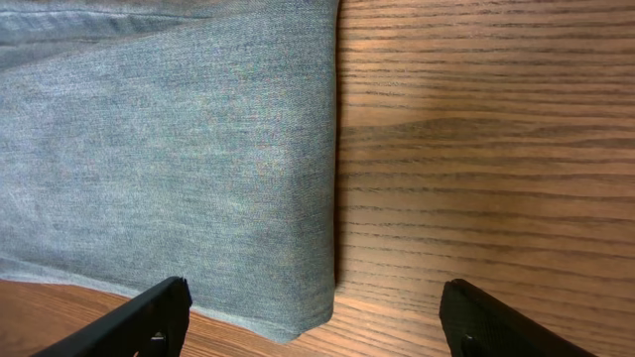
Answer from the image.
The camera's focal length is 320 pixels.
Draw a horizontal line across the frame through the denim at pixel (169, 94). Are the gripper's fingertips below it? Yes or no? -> Yes.
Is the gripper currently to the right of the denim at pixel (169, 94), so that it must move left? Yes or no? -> Yes.
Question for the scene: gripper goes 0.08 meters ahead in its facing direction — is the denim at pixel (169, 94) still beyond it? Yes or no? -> Yes.
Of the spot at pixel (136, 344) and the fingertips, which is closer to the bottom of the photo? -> The spot at pixel (136, 344).
